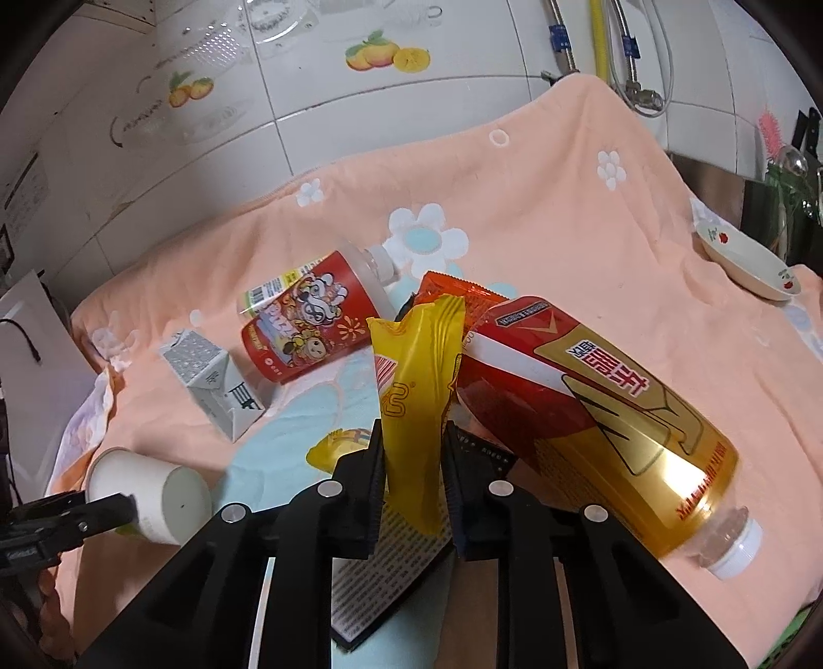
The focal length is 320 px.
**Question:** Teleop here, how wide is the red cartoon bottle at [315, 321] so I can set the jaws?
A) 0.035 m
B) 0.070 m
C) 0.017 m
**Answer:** B

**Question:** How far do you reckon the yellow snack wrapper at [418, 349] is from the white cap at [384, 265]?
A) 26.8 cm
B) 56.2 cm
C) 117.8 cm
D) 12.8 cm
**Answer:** A

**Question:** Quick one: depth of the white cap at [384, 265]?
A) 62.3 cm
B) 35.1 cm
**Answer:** B

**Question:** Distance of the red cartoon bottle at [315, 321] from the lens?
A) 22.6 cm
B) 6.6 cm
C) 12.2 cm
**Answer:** A

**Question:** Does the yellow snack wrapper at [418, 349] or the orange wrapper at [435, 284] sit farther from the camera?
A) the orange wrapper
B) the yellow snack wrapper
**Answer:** A

